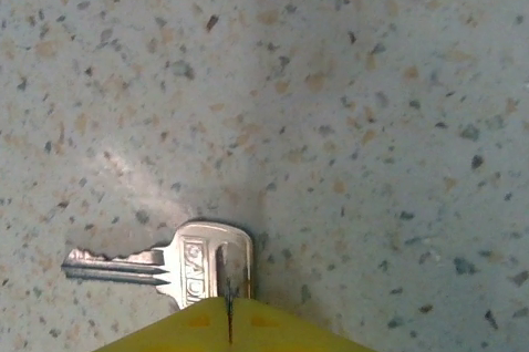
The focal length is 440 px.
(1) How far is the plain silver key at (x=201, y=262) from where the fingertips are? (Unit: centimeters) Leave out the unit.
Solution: 1.5
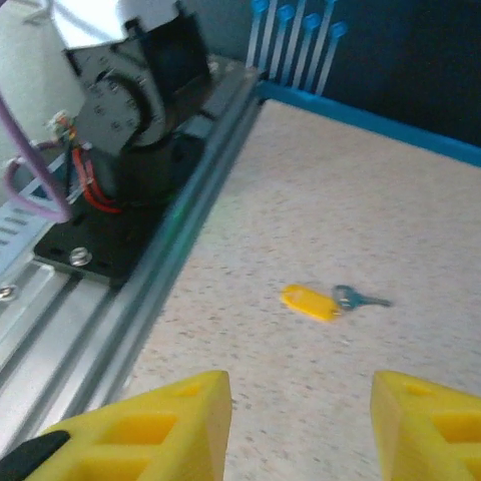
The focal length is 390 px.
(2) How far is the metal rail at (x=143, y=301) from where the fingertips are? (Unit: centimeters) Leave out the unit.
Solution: 22.8
